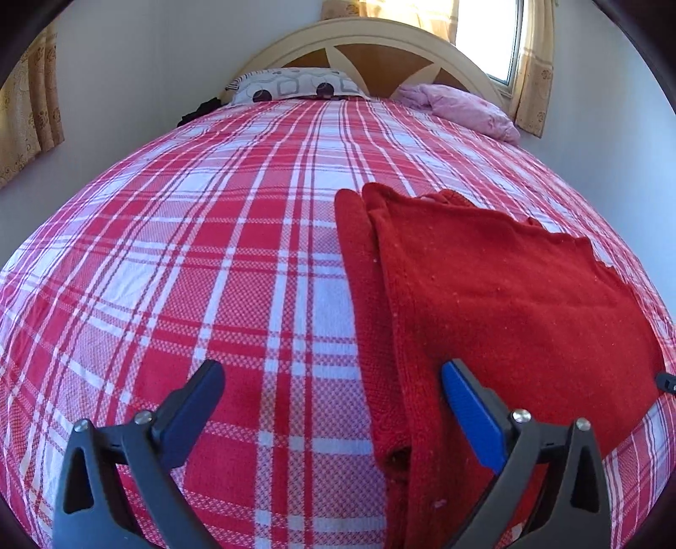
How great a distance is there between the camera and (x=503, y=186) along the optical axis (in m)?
0.352

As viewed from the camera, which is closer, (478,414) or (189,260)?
(478,414)

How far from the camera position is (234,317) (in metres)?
0.141

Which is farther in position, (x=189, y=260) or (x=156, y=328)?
(x=189, y=260)

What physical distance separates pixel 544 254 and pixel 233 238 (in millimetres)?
285

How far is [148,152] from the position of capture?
36.3 cm

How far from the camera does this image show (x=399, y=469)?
0.081m

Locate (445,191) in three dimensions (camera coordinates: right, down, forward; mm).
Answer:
(120, -99, 234)

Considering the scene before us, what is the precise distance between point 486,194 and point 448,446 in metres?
0.346

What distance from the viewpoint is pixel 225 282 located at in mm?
159

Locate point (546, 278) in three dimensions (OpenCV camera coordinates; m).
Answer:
(0.180, -0.007, 0.158)

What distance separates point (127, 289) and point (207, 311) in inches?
3.04

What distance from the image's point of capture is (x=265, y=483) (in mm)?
83

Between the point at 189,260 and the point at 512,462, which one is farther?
the point at 189,260

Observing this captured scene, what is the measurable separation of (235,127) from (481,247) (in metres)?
0.569

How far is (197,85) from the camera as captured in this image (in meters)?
1.111

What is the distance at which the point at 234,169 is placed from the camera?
0.284 meters

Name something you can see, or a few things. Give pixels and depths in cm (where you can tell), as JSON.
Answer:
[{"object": "red knitted sweater", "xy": [499, 296], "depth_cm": 13.2}, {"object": "patterned pillow", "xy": [295, 86], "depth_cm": 81.9}, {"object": "wooden headboard", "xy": [380, 54]}, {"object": "pink pillow", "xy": [464, 107], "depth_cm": 80.6}]
